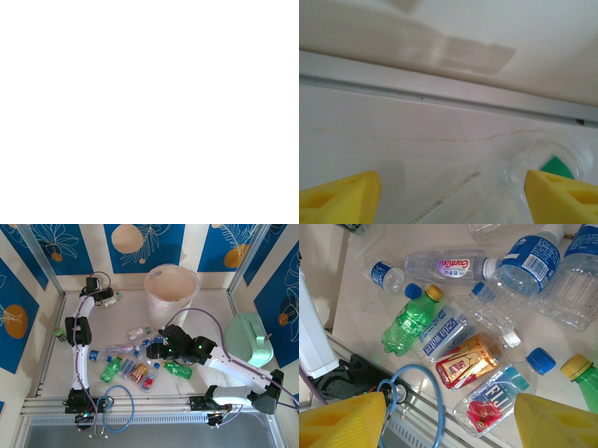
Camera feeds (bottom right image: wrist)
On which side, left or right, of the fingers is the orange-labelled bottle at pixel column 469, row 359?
right

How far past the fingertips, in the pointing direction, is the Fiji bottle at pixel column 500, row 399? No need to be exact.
11 centimeters

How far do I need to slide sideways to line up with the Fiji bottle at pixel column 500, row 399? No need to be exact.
right 7 centimeters

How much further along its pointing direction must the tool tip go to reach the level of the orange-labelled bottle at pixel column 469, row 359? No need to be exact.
15 centimeters

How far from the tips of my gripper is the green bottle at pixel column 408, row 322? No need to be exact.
25 centimeters

